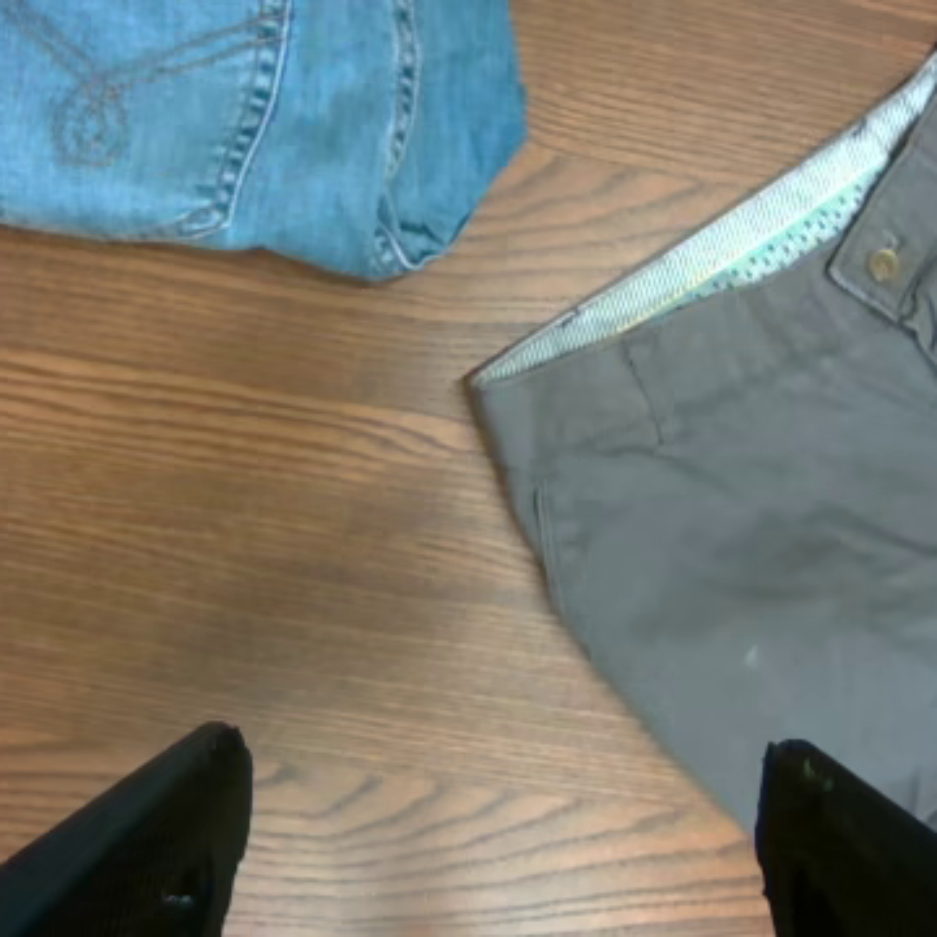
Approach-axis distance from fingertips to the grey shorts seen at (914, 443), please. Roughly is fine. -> That'd be 29 cm.
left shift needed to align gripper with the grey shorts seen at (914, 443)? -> Nope
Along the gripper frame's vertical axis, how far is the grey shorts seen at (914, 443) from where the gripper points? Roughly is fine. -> Move 9 cm down.
